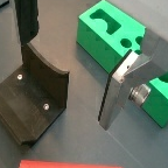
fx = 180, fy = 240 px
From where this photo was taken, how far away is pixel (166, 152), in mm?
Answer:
328 millimetres
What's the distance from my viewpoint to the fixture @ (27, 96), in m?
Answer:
0.334 metres
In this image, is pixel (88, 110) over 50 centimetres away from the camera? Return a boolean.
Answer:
False
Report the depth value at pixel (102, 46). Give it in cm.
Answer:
38.3 centimetres
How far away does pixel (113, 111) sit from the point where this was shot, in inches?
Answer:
5.2 inches
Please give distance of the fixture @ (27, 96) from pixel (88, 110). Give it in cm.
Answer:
11.7 centimetres
